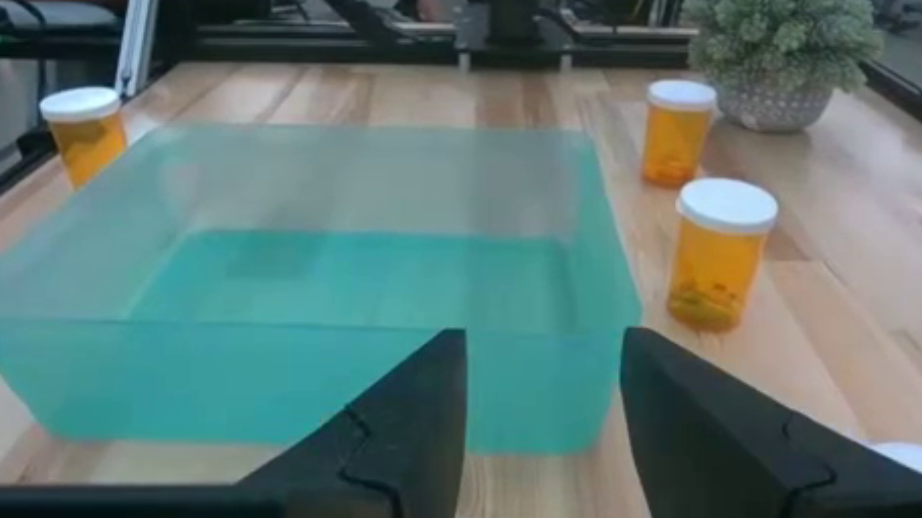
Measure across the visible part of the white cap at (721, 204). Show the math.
True size: about 4.4 cm
Opposite edges: (680, 194), (774, 217)
Size in pixels = sqrt((774 - 680)^2 + (217 - 194)^2) = 97 px
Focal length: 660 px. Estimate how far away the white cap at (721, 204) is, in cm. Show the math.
Depth = focal length * true size / size in pixels = 660 * 4.4 / 97 = 29.9 cm
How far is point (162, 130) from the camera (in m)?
0.37
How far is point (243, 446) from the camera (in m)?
0.27
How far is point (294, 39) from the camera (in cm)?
71.2
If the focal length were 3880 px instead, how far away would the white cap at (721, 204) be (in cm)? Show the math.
Depth = focal length * true size / size in pixels = 3880 * 4.4 / 97 = 176.0 cm
